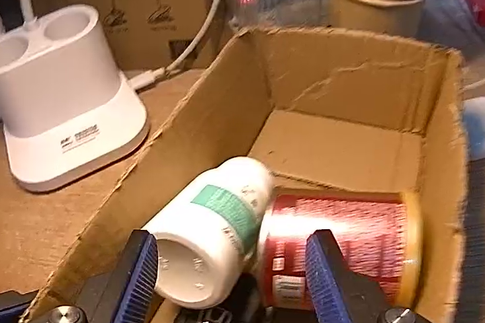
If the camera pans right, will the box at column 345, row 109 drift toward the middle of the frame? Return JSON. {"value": "yes"}
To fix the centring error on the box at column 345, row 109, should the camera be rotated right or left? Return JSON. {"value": "right"}
